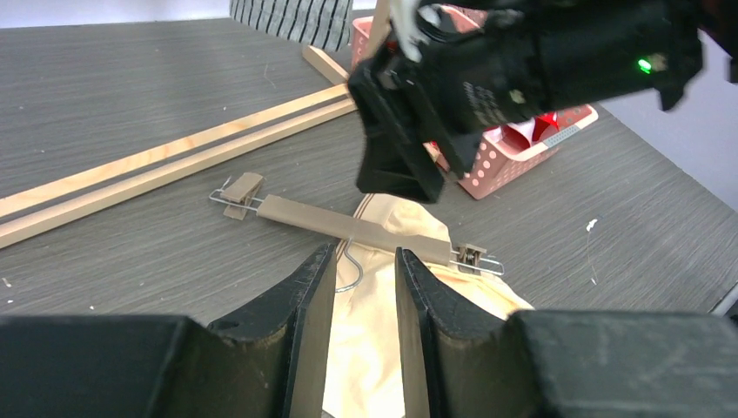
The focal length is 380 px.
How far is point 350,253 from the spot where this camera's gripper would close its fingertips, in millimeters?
219

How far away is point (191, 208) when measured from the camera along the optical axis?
0.37 meters

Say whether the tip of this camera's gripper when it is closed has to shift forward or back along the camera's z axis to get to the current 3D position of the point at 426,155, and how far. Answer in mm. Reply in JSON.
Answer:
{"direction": "forward", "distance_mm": 88}

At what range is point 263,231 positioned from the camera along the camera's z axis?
0.37 meters

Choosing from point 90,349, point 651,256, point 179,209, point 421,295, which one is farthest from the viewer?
point 651,256

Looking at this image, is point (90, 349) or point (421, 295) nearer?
point (90, 349)

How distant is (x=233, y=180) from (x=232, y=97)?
5.62 inches

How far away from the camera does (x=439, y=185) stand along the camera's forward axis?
251mm

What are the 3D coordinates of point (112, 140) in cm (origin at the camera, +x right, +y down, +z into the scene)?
(-27.3, -7.5, 39.7)

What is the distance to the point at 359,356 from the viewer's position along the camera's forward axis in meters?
0.30

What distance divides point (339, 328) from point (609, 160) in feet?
1.70

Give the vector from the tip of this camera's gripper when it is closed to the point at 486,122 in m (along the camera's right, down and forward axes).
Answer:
(0.068, -0.068, 0.061)

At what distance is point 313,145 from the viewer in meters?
0.46

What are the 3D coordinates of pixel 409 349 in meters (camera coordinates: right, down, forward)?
(0.010, 0.034, 0.092)

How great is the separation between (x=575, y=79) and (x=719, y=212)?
59.3 centimetres

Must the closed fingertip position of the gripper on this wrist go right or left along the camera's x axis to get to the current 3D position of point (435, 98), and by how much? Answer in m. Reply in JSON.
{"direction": "right", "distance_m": 0.039}

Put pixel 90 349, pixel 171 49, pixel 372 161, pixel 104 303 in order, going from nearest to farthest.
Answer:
pixel 90 349, pixel 372 161, pixel 104 303, pixel 171 49

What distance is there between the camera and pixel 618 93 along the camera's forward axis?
0.567ft

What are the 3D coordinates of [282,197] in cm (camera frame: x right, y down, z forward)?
(-9.2, -1.5, 40.2)

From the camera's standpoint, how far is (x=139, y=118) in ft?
1.39

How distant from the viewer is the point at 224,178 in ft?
1.31

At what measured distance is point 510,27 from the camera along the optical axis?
0.601 ft

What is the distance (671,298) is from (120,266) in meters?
0.58

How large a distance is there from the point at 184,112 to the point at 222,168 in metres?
0.10

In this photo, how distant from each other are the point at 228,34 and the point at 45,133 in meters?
0.29

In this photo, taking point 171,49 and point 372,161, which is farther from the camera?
point 171,49

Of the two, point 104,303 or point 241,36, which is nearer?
point 104,303
